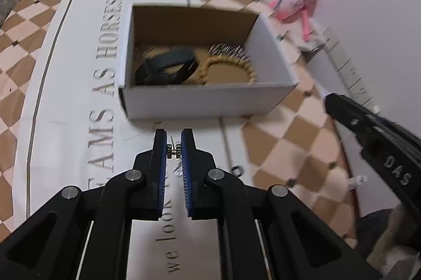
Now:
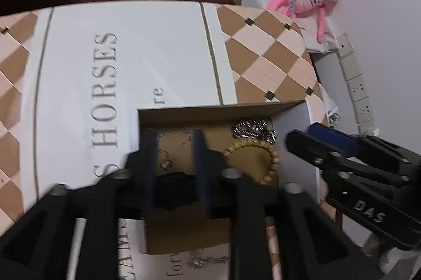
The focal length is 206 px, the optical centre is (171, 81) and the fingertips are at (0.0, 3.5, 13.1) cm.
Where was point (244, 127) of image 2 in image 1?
[219, 49]
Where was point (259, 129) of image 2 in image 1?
[233, 51]
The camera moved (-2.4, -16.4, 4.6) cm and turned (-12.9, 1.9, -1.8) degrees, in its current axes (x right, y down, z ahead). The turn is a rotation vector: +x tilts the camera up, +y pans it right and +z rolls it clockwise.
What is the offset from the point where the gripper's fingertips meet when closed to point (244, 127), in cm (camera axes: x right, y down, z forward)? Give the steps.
In image 1: (219, 49)
Lens distortion: small
Without the rotation = (219, 49) rotated by (12.9, -1.9, 1.8) degrees = (216, 1)
Disparity in y = 1 - 127 = -126 px
Pixels from centre = 1 - 81 = -80 px
Depth = (focal length · move down - pixels from centre · move ahead) / disparity = (206 · (-16.4) - (-80) · 4.6) / (-126) = (-3378.4 - (-368)) / (-126) = -3010.4 / (-126) = 23.9 cm
Right of the camera ≈ 8.9 cm
Down from the camera ≈ 5.7 cm
Offset = (right, down, depth) - fingertips = (8.9, 5.7, 23.9) - (0.0, 3.5, 13.1) = (8.9, 2.2, 10.8) cm
If I closed now, would that point be between the fingertips? no
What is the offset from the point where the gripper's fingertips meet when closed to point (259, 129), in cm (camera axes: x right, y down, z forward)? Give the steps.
In image 1: (233, 51)
Lens distortion: large, but it has little effect on this depth
Without the rotation = (233, 51) rotated by (12.9, -1.9, 1.8) degrees = (231, 4)
Disparity in y = 4 - 129 = -125 px
Pixels from centre = 4 - 81 = -77 px
Depth = (focal length · move down - pixels from centre · move ahead) / disparity = (206 · (-16.4) - (-77) · 4.6) / (-125) = (-3378.4 - (-354.2)) / (-125) = -3024.2 / (-125) = 24.2 cm
Right of the camera ≈ 11.2 cm
Down from the camera ≈ 6.2 cm
Offset = (right, down, depth) - fingertips = (11.2, 6.2, 24.2) - (0.0, 3.5, 13.1) = (11.2, 2.7, 11.1) cm
If I closed now, would that point be between the fingertips? no
